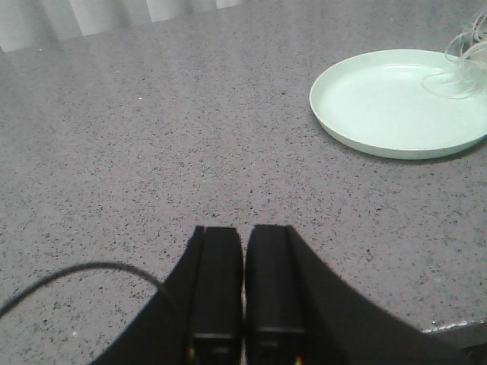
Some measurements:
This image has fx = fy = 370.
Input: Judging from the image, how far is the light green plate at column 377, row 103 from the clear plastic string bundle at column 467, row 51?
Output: Approximately 0.122 meters.
